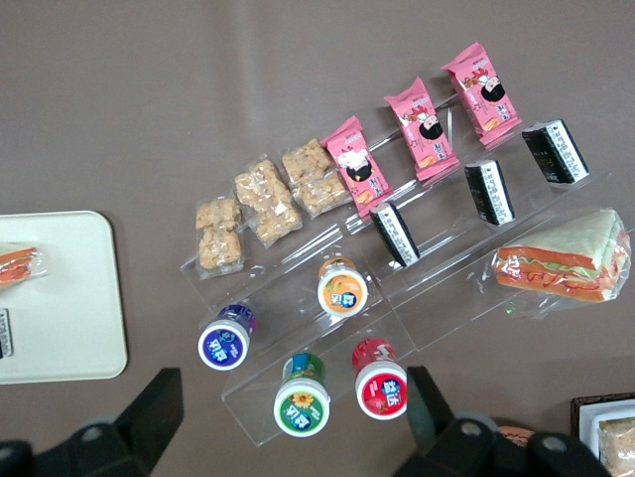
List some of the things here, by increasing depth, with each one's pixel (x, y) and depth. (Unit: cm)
wrapped sandwich: [586, 257]; 33.7 cm
black wrapped snack bar: [551, 143]; 43.1 cm
black wrapped snack bar: [485, 179]; 43.3 cm
black wrapped snack bar: [395, 235]; 44.0 cm
pink snack packet: [472, 75]; 49.3 cm
pink snack packet: [430, 148]; 50.3 cm
pink snack packet: [347, 145]; 50.4 cm
white tray: [66, 323]; 59.7 cm
white tray: [590, 415]; 59.7 cm
clear plastic tray: [413, 307]; 59.7 cm

